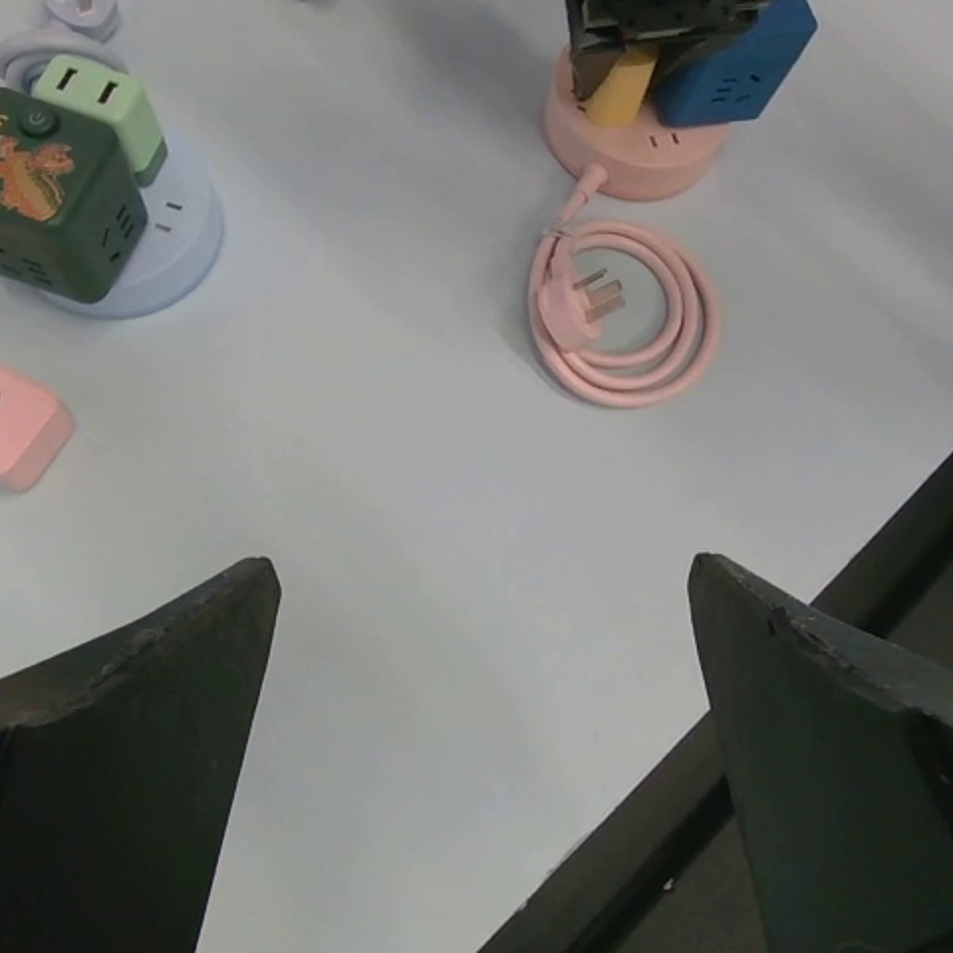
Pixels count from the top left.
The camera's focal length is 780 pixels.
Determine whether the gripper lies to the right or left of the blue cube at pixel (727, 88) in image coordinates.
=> Left.
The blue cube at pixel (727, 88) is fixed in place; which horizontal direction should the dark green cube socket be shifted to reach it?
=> Right.
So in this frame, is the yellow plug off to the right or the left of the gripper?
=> Right.
